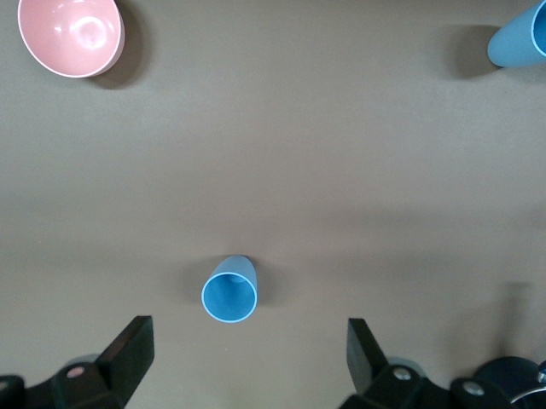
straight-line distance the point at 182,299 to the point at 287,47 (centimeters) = 45
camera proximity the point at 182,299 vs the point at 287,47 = point at 287,47
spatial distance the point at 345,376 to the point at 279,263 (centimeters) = 26
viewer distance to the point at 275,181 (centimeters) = 53
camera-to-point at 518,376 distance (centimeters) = 54
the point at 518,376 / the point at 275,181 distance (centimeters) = 52
